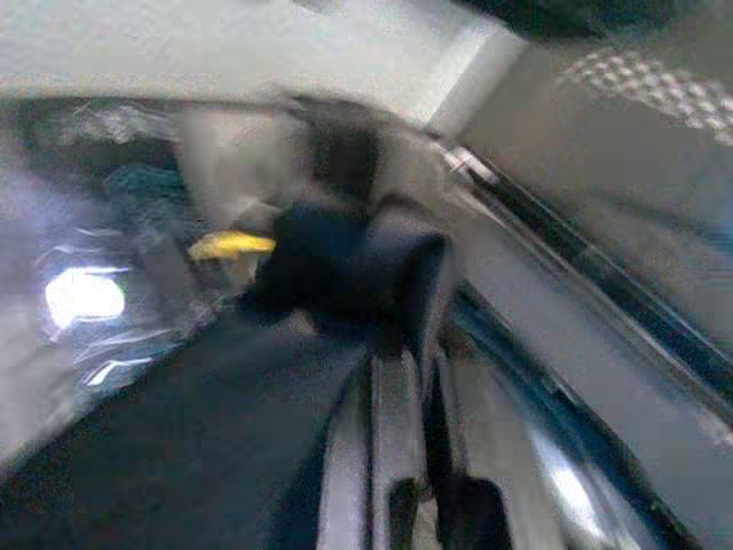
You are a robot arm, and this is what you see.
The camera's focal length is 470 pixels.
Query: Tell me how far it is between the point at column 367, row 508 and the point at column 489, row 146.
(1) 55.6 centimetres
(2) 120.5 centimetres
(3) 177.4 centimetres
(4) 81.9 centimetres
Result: (1) 55.6 centimetres
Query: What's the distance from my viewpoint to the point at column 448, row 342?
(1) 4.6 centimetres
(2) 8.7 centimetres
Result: (2) 8.7 centimetres
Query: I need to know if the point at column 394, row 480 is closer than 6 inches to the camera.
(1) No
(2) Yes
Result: (2) Yes
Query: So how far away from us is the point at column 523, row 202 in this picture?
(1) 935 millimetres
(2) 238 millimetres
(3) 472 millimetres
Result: (3) 472 millimetres
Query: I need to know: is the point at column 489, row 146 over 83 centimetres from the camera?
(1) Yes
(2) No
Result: (2) No
